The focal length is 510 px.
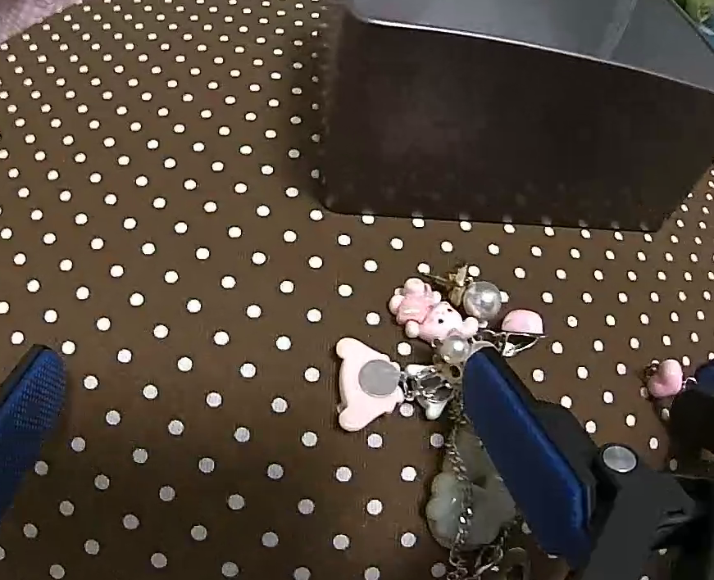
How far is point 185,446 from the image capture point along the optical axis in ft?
0.370

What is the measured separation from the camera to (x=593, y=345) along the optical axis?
147mm

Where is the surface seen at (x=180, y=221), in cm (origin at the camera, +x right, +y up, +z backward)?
(-5.3, 2.0, -14.3)

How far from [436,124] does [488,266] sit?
51 millimetres

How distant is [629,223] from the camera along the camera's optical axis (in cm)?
17.1

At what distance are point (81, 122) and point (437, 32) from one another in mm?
131

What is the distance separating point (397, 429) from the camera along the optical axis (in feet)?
0.410

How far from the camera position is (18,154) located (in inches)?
5.64

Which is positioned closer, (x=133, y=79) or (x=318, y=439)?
(x=318, y=439)

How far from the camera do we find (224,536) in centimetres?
10.4

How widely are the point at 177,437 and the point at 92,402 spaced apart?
2.4cm

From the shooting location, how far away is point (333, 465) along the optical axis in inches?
4.64

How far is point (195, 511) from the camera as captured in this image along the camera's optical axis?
0.347ft

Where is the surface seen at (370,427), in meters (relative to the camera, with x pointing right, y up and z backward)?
(0.004, -0.035, -0.124)

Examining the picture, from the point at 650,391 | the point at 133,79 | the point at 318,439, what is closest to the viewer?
the point at 318,439

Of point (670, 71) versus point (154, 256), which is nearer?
point (154, 256)

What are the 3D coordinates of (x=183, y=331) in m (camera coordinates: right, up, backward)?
(-0.045, -0.012, -0.127)

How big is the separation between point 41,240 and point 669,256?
22.4cm

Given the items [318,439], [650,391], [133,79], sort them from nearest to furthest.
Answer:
[318,439]
[650,391]
[133,79]

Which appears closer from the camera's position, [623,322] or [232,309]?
[232,309]

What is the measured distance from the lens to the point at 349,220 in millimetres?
154

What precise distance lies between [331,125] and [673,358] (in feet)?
0.456

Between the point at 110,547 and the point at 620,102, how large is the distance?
0.171 metres
